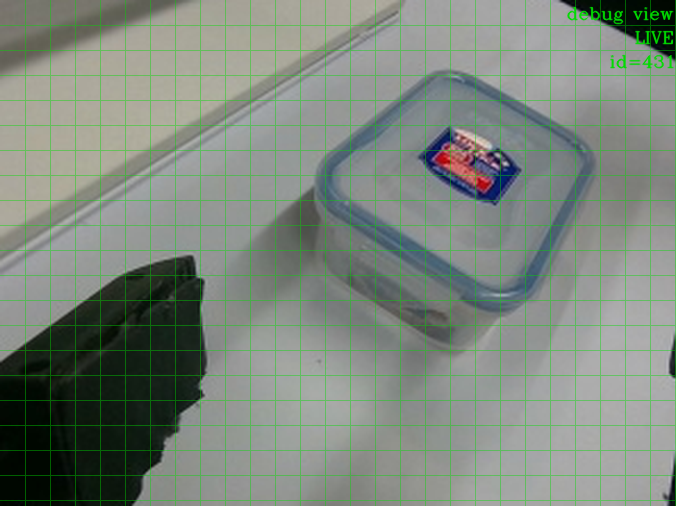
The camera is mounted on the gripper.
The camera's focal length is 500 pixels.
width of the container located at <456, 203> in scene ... 9.0 cm.
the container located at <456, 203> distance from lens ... 18.9 cm.
